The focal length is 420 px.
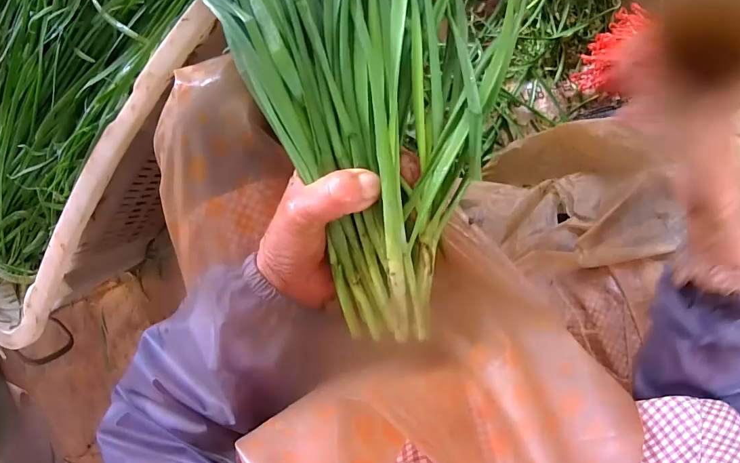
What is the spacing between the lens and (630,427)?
18.4 centimetres

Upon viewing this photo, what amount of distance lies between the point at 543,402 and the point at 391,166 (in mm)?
152

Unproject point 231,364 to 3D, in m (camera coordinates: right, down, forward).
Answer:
(-0.084, 0.080, 0.233)

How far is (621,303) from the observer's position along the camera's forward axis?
13.06 inches

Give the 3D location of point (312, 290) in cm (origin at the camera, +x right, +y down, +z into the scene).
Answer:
(-3.8, 3.8, 27.0)

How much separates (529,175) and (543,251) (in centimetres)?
15.7

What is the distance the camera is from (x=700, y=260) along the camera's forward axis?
8.12 inches

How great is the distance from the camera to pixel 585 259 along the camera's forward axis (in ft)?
1.20

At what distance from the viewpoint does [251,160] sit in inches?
10.92

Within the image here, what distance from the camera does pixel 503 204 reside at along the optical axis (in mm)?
513

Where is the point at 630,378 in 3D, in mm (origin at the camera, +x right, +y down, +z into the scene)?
(245, 142, 320)

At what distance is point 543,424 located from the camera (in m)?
0.18

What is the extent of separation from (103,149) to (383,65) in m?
0.27

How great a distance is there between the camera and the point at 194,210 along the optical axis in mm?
284

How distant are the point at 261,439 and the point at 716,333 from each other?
0.29m

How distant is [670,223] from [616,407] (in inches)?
8.14

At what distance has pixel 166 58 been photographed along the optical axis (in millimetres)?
310

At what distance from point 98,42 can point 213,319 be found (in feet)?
1.17
